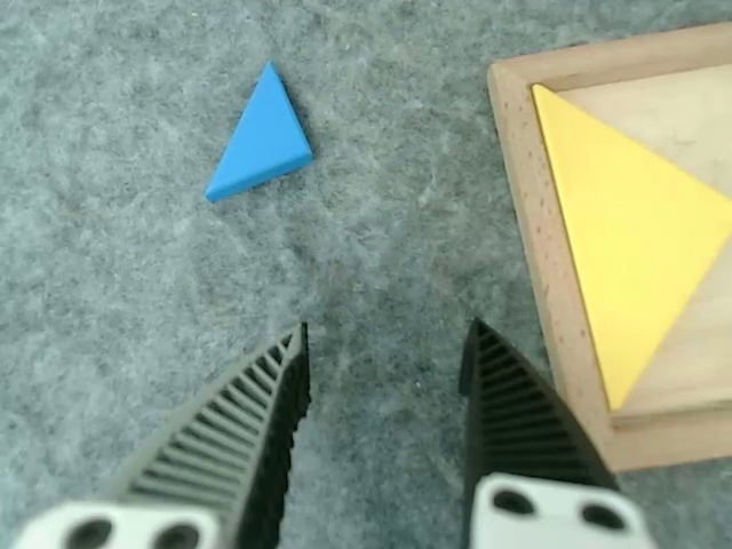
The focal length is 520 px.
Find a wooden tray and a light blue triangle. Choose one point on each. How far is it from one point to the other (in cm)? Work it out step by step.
Wooden tray: pixel (525, 183), depth ≈ 14.4 cm
Light blue triangle: pixel (260, 138), depth ≈ 15.3 cm
Offset across the image ≈ 7.6 cm
Depth offset = 15.3 - 14.4 = 0.9 cm
Distance = sqrt(offset across the image^2 + depth offset^2) = sqrt(7.6^2 + 0.9^2) = 7.7 cm
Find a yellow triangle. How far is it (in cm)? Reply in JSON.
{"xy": [629, 228], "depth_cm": 13.9}
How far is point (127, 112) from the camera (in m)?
0.162
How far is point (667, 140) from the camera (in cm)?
14.5
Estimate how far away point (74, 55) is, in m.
0.167
